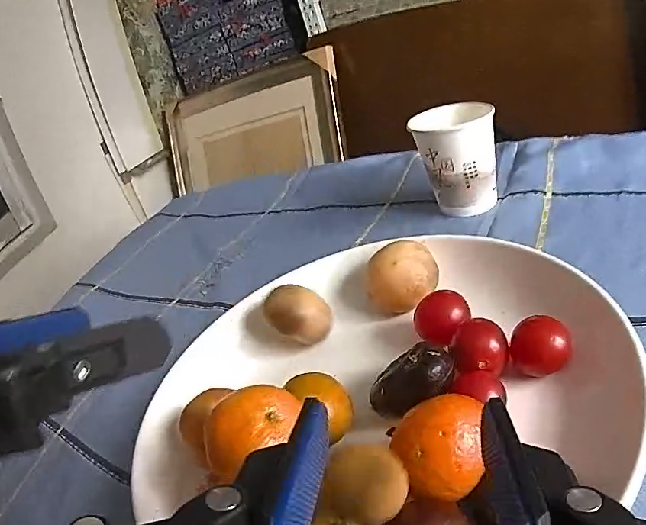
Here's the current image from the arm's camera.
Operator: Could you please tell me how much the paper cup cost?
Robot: I'm sorry, but I can't tell the cup's price from the photo.
Operator: For the paper cup seen at (455, 165) and the white plate seen at (602, 421), which is farther from the camera? Return JSON.
Robot: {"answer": "paper cup"}
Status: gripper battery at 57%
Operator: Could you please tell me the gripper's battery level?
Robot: It is at 57%.
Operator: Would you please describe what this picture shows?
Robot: A gripper reaches over a white plate holding orange, red, pale brown and dark fruits, on a table with a blue cloth and a paper cup behind the plate.
Operator: Is point (644, 16) nearer than 20 inches to the camera or not? Return JSON.
Robot: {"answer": false}
Operator: In terms of distance from the camera, does point (247, 99) exceed the dark wrinkled fruit seen at (413, 379)? Return JSON.
Robot: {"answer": true}
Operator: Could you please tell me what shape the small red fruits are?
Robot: The small red fruits are round.
